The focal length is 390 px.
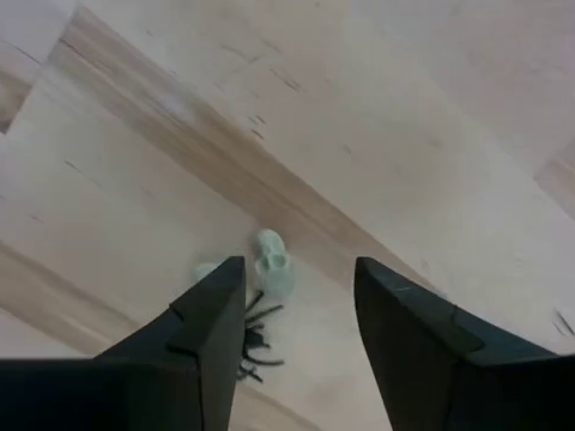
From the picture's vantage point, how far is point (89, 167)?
11.1 centimetres

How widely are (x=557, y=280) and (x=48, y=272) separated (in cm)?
16.7

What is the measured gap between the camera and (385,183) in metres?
0.116

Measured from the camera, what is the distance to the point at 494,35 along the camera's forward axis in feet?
0.337

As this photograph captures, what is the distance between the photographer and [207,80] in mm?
104

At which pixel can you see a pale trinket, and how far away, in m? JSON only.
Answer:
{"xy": [272, 254], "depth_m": 0.123}

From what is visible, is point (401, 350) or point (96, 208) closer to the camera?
point (401, 350)

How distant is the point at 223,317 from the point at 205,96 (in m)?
0.062

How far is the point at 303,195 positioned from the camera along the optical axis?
117mm

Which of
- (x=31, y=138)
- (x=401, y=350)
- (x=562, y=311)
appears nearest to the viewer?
(x=401, y=350)

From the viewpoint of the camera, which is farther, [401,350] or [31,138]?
[31,138]

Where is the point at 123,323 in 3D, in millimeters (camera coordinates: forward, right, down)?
(131, -56, 37)

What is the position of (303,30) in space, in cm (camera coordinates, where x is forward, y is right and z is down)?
(10.1, 0.4, -4.8)

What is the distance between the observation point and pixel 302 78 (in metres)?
0.105

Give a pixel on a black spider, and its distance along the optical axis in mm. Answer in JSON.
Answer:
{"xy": [256, 338], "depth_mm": 132}

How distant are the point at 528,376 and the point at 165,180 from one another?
0.319 feet

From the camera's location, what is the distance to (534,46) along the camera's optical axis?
104 mm

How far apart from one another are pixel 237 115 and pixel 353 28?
0.038m

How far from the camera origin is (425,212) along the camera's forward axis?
4.73 inches
